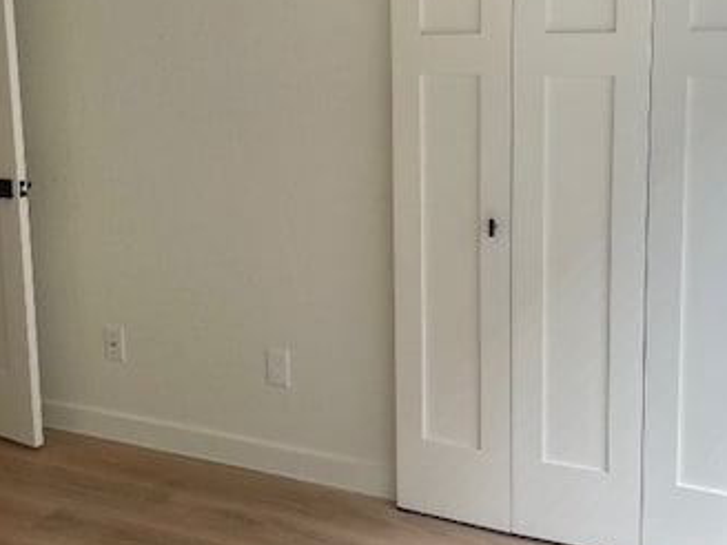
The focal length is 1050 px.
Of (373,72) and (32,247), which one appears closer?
(373,72)

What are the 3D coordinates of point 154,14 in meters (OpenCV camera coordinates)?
(-0.67, -0.83, 3.29)

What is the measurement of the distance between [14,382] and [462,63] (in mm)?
1929

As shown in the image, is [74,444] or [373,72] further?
[74,444]

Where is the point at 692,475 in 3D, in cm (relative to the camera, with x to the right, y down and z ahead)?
(85, 52, 281)

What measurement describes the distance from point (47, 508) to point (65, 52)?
1.49 meters

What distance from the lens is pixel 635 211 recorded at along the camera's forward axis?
8.90 feet

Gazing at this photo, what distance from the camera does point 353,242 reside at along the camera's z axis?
3147mm

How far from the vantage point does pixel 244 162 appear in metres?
3.26

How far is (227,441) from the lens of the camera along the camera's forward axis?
11.5ft

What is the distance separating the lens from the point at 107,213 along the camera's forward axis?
11.6ft

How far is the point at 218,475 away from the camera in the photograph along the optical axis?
346 centimetres

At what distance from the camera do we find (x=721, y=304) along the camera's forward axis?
2.68 metres

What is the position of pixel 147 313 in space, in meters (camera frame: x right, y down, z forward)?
(-0.74, 0.14, 3.57)

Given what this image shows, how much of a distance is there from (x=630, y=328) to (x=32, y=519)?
5.98ft

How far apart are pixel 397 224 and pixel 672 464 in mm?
964

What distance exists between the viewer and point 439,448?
122 inches

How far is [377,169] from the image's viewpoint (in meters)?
3.06

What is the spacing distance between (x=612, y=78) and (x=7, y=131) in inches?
77.3

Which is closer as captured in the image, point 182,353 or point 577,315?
point 577,315

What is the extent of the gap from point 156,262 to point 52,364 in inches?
25.5
